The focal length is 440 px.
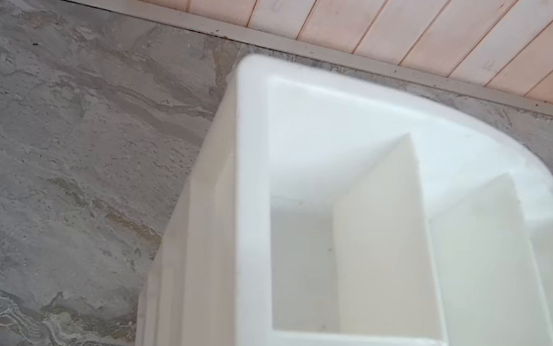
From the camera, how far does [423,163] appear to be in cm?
16.7

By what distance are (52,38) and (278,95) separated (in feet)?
1.164

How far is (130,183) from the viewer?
0.372m

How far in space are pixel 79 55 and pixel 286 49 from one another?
0.231 meters

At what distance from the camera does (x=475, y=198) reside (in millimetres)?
180

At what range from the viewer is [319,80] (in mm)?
134

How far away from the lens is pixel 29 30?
15.74 inches

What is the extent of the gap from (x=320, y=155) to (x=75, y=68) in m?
0.323

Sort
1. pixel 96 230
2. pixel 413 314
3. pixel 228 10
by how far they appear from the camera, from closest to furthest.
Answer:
pixel 413 314
pixel 96 230
pixel 228 10

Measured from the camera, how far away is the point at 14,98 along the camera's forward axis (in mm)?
368

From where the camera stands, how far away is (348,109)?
142 mm

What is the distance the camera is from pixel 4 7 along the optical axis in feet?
1.315

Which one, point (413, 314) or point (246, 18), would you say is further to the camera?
point (246, 18)

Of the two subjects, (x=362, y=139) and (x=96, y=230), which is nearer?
(x=362, y=139)

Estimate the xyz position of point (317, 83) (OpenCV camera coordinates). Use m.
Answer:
(0.012, -0.024, 0.134)

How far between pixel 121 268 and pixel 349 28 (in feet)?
1.203

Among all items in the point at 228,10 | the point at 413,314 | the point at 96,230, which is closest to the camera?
the point at 413,314

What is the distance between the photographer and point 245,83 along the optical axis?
122 millimetres

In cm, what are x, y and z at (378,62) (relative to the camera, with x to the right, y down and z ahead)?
(12.8, -12.9, 57.6)

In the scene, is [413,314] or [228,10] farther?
[228,10]

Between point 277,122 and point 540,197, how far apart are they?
4.51 inches

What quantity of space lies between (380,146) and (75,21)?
0.369 m

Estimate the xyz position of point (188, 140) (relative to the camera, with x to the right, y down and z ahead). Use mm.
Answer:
(-83, -27, 409)
